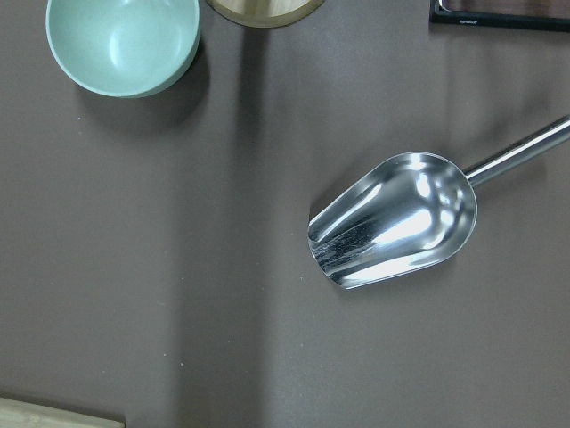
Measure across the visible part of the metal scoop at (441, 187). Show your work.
Physical size ≈ 8.3 cm
Edges: (431, 154), (460, 248)
Size in the image = √((460 - 431)² + (248 - 154)²) = 98 px
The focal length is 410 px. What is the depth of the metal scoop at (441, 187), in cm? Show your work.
Depth = focal length × physical size / size in the image = 410 × 8.3 / 98 = 34.7 cm
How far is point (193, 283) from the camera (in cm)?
40.1
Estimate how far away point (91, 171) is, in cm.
40.8
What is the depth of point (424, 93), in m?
0.38
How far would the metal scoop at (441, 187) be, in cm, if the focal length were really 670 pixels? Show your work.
Depth = focal length × physical size / size in the image = 670 × 8.3 / 98 = 56.7 cm
